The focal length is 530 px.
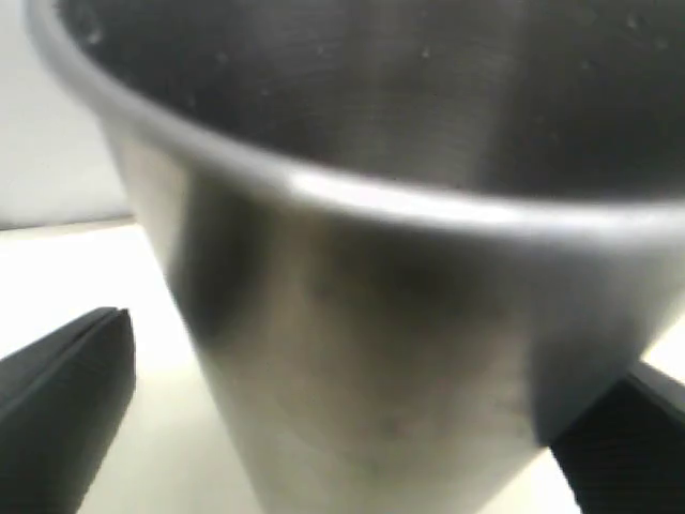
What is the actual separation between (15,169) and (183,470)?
5.19 inches

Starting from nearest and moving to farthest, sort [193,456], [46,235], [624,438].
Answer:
[624,438]
[193,456]
[46,235]

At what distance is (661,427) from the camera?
0.247ft

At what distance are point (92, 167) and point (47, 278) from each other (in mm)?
47

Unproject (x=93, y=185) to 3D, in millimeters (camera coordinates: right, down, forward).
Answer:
(-101, -19, 218)

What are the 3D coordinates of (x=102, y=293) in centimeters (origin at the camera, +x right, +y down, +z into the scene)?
(-9.1, 2.3, 20.2)

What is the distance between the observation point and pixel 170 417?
6.61 inches

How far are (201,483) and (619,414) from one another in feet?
0.39

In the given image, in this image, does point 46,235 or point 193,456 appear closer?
point 193,456

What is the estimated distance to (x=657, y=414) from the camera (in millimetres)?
76

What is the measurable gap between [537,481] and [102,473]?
128 mm

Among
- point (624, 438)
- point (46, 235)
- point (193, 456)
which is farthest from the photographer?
point (46, 235)

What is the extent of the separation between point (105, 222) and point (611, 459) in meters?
0.21

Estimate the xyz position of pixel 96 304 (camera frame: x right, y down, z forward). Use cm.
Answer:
(-9.1, 2.7, 19.8)

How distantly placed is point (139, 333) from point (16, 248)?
0.238 ft

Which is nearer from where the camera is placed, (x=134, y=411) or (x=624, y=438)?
(x=624, y=438)

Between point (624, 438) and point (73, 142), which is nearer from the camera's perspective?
point (624, 438)

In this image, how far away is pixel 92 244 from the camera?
22.0 centimetres

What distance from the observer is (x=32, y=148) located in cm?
19.9

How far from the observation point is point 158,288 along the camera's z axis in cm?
20.5

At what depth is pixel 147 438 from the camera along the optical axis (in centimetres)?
16.3

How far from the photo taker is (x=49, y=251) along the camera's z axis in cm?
21.7

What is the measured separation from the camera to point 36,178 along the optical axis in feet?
0.69
